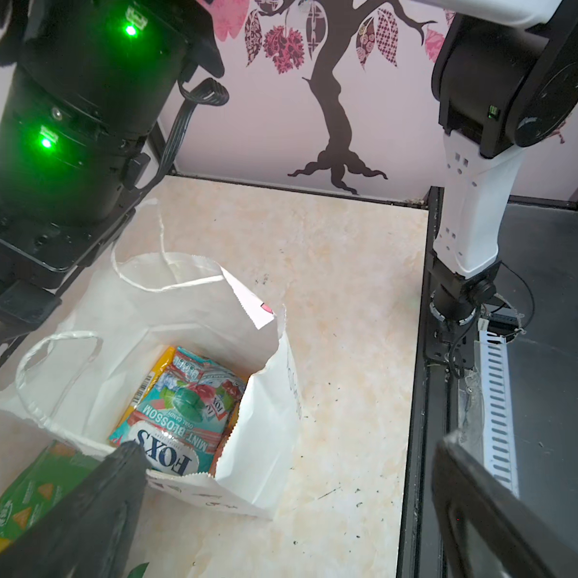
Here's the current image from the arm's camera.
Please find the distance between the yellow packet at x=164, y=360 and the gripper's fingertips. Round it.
About 0.41 metres
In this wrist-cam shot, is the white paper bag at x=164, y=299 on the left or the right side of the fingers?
Left
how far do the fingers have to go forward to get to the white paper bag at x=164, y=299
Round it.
About 0.28 metres
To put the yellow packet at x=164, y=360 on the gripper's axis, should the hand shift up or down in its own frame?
Down
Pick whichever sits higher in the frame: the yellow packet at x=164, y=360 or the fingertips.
The yellow packet at x=164, y=360
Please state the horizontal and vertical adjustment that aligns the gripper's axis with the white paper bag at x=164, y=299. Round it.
0.14 metres left, 0.11 metres down
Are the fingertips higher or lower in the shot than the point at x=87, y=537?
Higher
